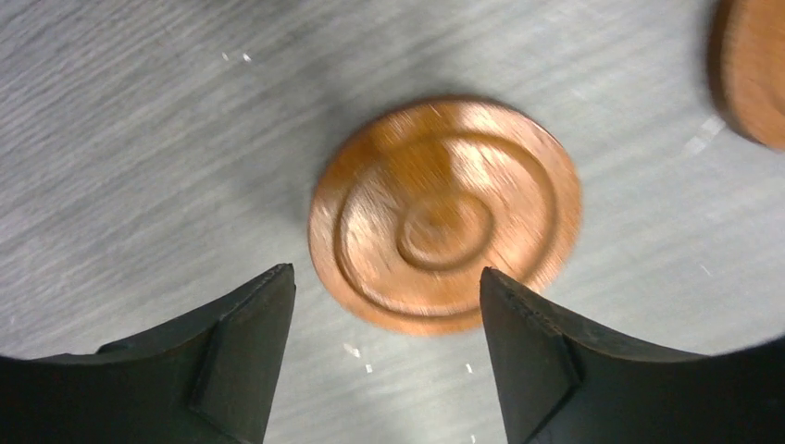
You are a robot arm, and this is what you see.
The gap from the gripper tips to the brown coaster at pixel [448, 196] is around 38 millimetres.
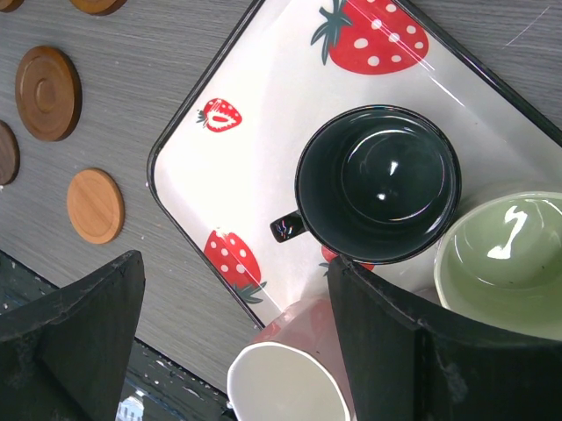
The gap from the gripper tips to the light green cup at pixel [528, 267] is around 220 millimetres.
